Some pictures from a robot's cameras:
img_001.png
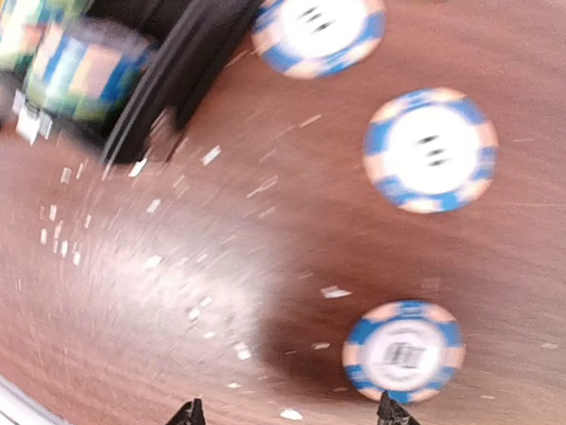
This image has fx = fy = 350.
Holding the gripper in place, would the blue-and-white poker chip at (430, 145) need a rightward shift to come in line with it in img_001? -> no
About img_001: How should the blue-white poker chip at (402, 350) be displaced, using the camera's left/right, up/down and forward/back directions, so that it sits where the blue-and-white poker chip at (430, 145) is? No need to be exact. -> 5 mm to the right, 70 mm up, 11 mm back
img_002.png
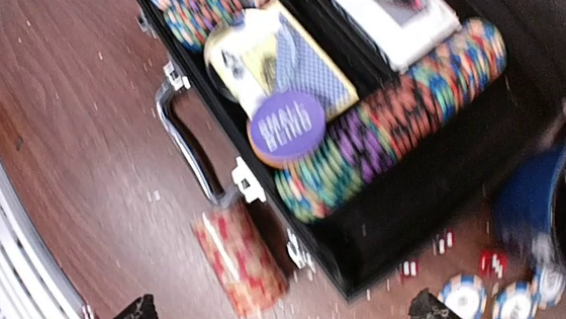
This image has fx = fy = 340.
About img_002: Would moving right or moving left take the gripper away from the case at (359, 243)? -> left
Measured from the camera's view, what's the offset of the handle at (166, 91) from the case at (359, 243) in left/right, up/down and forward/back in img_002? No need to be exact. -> 138 mm to the left, 105 mm up, 27 mm forward
